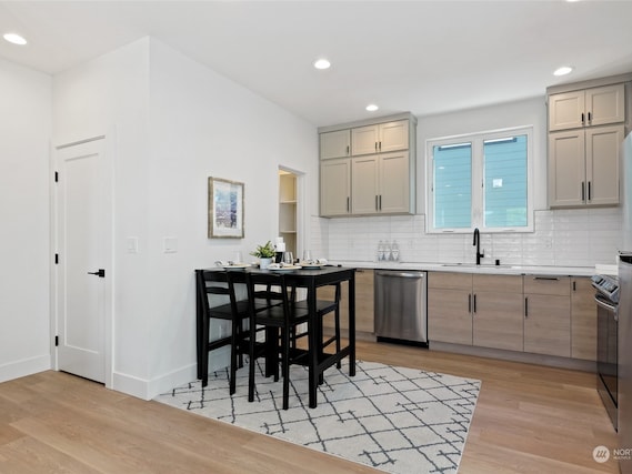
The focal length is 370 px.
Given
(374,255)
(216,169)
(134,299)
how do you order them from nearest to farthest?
(134,299) < (216,169) < (374,255)

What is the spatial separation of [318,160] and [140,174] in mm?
2762

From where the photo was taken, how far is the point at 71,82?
339 centimetres

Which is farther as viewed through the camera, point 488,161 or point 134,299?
point 488,161

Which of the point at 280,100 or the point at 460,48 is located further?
the point at 280,100

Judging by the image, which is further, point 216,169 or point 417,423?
point 216,169

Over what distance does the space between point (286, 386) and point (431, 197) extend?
319 centimetres

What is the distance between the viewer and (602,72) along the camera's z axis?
3.47m

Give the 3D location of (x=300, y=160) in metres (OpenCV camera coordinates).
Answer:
(-0.20, -0.99, 4.82)

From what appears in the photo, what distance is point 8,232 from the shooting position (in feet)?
10.7

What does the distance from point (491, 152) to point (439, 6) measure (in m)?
2.40

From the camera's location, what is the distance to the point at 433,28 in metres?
2.76

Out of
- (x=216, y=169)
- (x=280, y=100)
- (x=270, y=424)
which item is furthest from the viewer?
(x=280, y=100)

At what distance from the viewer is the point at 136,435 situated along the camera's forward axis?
228 cm

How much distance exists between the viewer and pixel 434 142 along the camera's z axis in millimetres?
4769

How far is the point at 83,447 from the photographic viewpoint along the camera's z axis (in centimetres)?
216

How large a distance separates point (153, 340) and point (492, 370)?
2.97m

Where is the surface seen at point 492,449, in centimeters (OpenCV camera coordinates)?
(101, 121, 212)

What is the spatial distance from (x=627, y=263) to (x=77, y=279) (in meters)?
3.94

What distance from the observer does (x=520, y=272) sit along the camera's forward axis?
3627mm

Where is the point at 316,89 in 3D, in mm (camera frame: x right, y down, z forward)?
(2, -1549, 3908)

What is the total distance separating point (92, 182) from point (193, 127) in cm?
99

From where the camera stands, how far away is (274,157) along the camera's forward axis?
4314mm
